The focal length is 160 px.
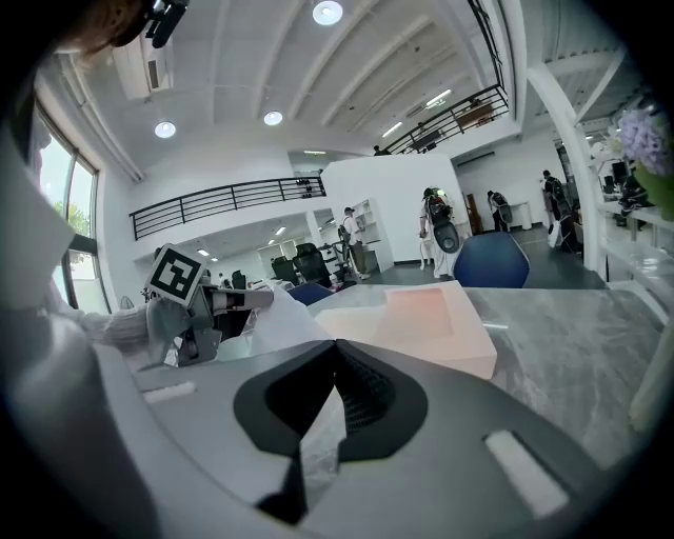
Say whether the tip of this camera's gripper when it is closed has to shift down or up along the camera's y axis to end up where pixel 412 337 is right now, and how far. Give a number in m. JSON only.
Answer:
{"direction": "down", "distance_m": 0.109}

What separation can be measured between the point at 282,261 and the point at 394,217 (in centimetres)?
296.2

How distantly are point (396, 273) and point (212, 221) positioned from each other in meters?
5.002

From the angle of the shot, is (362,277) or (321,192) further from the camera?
(321,192)

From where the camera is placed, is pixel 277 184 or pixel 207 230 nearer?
pixel 207 230

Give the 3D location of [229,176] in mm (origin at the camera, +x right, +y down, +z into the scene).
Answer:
(-3310, -2638, 3958)

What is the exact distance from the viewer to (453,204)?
8.607ft

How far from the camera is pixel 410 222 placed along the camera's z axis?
135.76 inches

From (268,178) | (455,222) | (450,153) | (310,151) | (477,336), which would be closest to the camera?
(477,336)

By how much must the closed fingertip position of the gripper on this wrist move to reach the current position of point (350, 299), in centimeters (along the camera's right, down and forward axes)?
(6.5, 12.0, 63.3)

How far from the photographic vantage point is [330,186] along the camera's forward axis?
5155mm

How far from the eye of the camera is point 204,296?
0.167 m

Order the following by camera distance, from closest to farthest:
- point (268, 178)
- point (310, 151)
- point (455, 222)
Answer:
point (455, 222) < point (268, 178) < point (310, 151)

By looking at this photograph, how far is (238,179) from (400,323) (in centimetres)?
562.3

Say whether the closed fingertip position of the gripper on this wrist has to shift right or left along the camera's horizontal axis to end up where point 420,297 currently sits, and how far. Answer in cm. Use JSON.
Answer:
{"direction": "right", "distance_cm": 26.7}

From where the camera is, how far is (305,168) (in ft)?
19.366

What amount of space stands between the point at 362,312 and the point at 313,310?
0.939 ft

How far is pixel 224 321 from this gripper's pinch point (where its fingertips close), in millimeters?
212

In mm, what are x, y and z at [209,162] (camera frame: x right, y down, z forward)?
(-3953, -3082, 3617)

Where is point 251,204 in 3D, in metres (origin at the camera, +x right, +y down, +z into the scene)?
(-2.619, -1.760, 4.332)

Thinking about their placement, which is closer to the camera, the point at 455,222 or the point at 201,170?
the point at 455,222

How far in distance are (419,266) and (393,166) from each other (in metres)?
2.402

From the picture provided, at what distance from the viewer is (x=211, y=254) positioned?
202.65 inches

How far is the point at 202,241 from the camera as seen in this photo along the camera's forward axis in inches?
160.96

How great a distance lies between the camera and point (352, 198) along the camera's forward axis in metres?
4.542

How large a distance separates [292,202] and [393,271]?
3.754 m

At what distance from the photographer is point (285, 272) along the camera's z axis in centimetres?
387.9
